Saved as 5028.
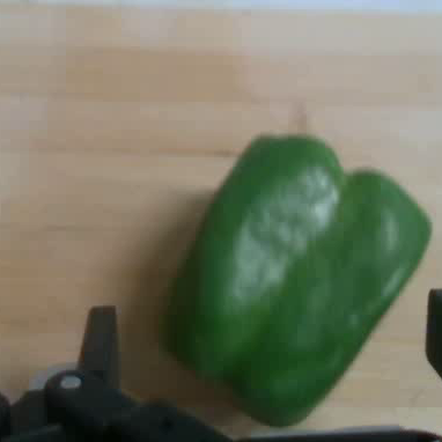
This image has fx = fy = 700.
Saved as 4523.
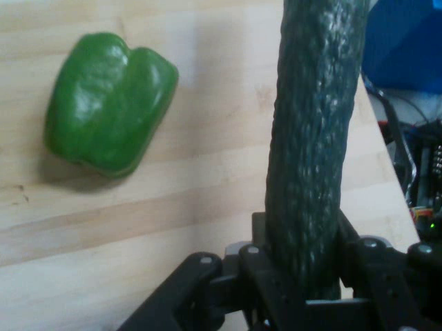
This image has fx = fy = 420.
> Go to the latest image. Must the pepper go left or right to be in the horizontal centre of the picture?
right
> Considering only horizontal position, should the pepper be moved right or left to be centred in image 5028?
left
